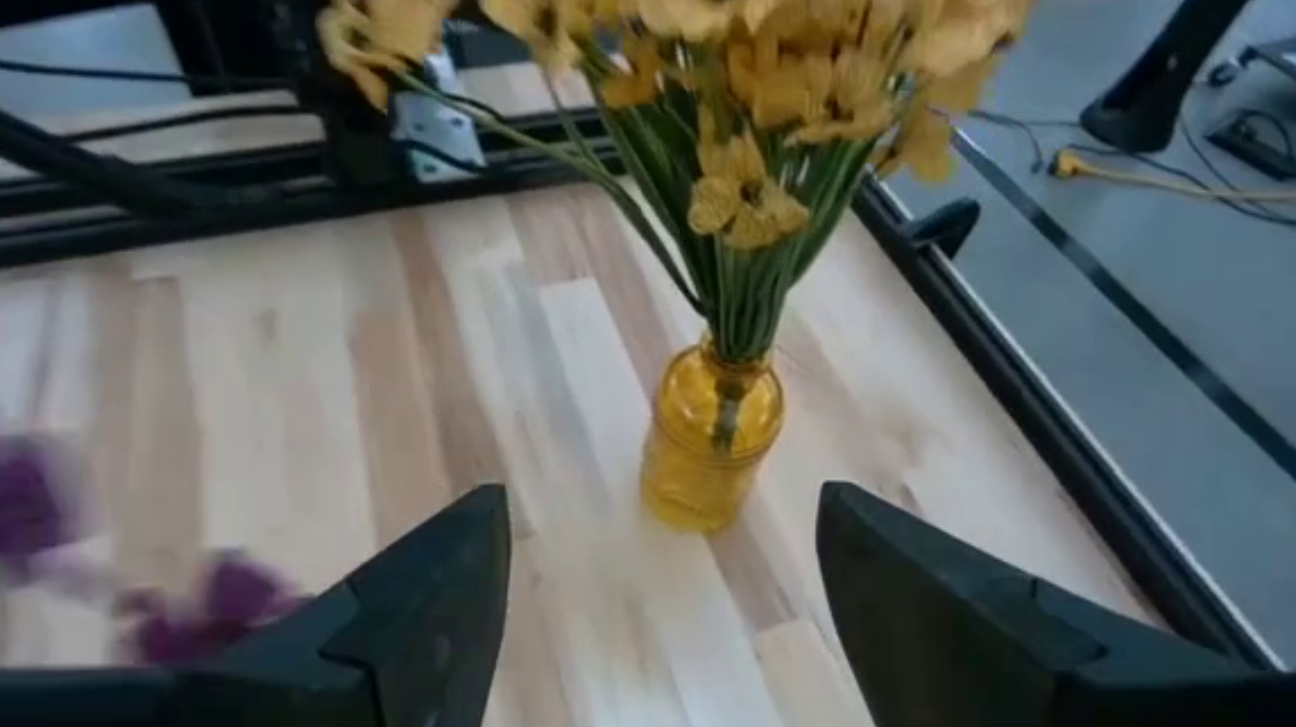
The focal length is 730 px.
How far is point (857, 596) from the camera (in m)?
0.092
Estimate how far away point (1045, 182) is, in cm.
215.0
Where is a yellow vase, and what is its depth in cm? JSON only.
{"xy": [719, 399], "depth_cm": 34.9}
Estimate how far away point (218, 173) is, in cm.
57.1
